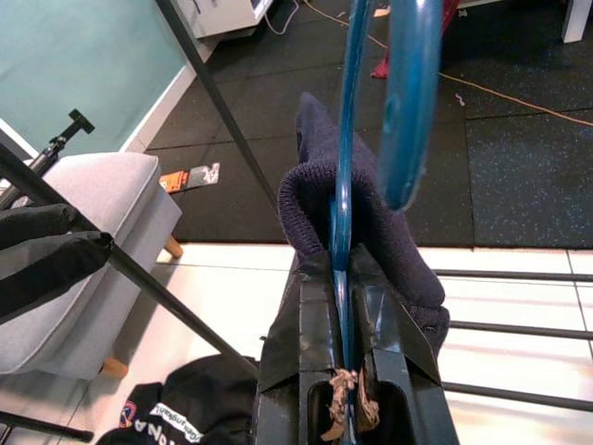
Say the depth of the blue shaft at pixel column 342, row 213. In inches, please. 3.6
Say the depth of pixel column 356, row 274. In inches, please. 3.3
Say the depth of pixel column 31, row 140. In inches, please. 41.9
Say the depth of pixel column 105, row 208. In inches, please. 30.2
Say the depth of pixel column 533, row 336. In inches, please. 26.8
Say the depth of pixel column 563, row 285. In inches, please. 27.9
